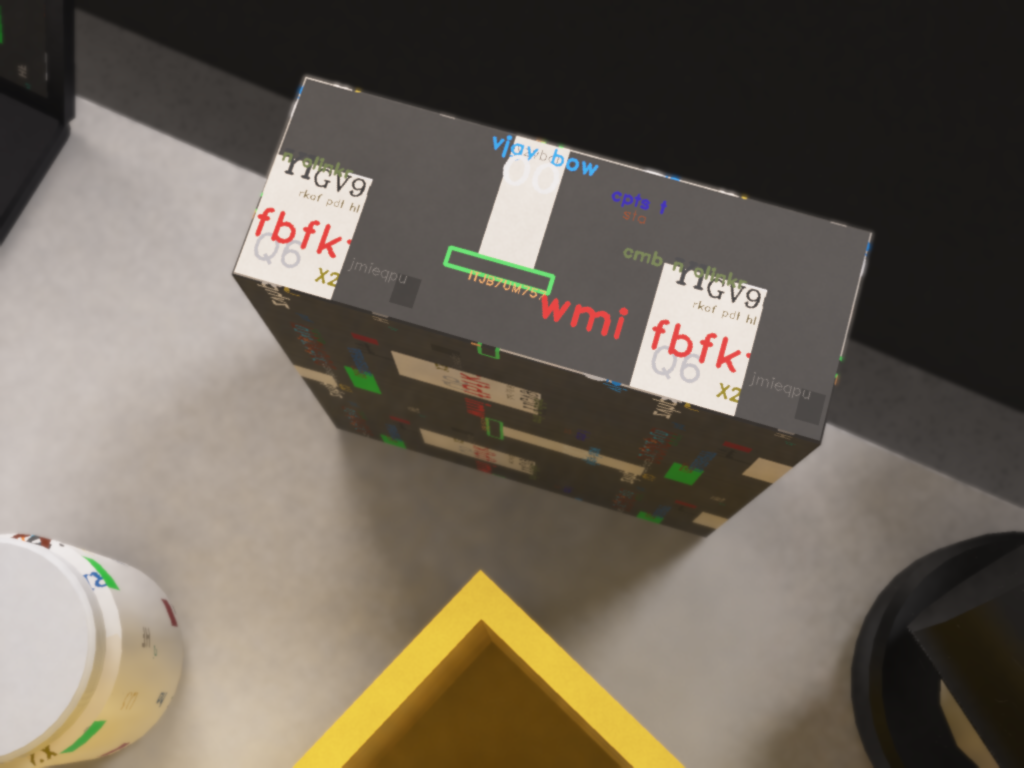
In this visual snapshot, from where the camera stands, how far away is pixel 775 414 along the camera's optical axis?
1.092 ft

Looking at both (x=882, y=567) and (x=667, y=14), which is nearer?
(x=882, y=567)

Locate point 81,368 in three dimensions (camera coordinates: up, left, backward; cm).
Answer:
(0.7, 19.1, -55.3)

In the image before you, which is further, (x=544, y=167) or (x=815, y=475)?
(x=815, y=475)

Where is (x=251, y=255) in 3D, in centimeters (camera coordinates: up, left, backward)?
(3.6, 7.2, -34.4)

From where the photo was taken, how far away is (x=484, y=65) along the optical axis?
1.00 metres

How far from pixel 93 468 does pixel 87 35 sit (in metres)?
0.88

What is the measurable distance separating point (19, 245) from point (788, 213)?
374mm

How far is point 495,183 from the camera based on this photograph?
349 mm

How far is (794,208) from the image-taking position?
1.00m

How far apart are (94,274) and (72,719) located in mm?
221

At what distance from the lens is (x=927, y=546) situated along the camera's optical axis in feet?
1.75

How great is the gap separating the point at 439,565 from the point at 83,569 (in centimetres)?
15.2

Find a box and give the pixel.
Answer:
(548,308)

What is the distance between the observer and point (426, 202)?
0.35 m

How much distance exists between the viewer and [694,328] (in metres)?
0.34

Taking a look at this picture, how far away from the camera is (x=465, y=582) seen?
529mm
